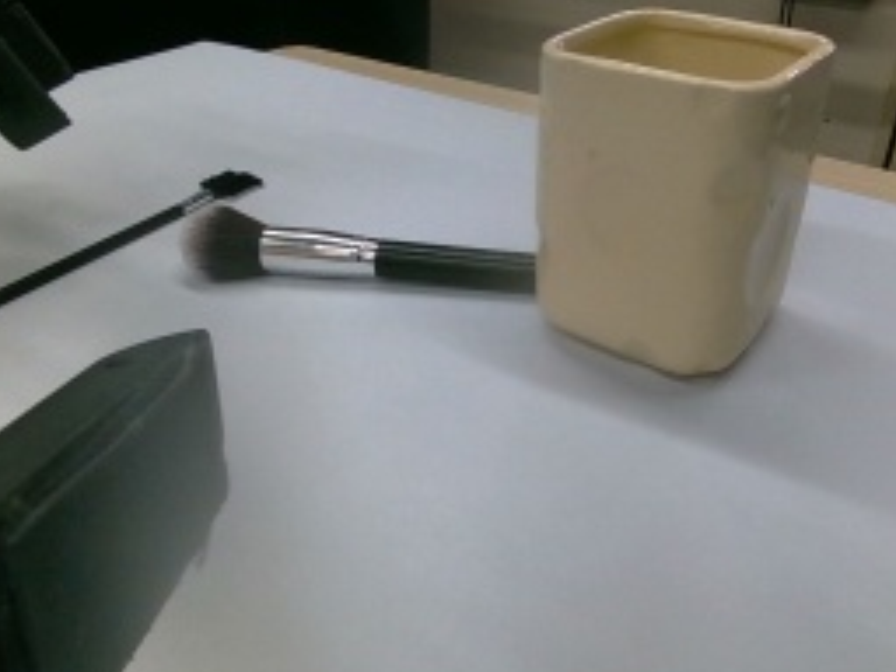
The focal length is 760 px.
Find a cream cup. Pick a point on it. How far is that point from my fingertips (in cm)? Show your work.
Where the fingertips would meet: pixel (583, 347), depth ~ 11.2 cm
Cream cup: pixel (680, 183), depth ~ 23.1 cm
Forward = object depth - fingertip depth = 23.1 - 11.2 = 11.9 cm
Right of the fingertips ~ 3.9 cm
Down from the fingertips ~ -4.3 cm
Distance = sqrt(forward**2 + right**2 + down**2) = sqrt(11.9**2 + 3.9**2 + (-4.3)**2) = 13.2 cm
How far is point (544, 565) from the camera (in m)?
0.207
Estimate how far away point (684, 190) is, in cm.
23.2
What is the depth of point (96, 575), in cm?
6.3
